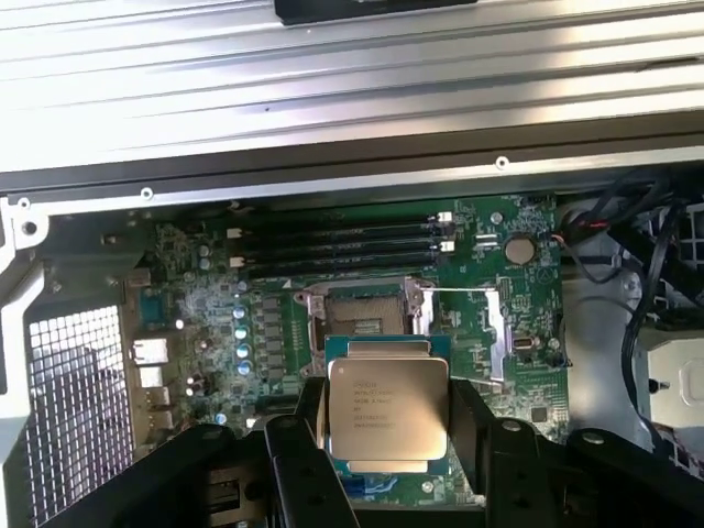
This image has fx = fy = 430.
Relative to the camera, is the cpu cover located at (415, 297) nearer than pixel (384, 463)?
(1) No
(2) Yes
1
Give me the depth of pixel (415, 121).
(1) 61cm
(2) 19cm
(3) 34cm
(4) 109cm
3
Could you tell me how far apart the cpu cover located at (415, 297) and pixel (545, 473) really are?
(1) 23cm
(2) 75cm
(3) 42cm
1
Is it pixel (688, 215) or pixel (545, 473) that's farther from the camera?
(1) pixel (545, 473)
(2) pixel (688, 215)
2
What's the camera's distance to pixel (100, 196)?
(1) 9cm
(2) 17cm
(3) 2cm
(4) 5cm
2
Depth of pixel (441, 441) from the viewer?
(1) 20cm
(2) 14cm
2
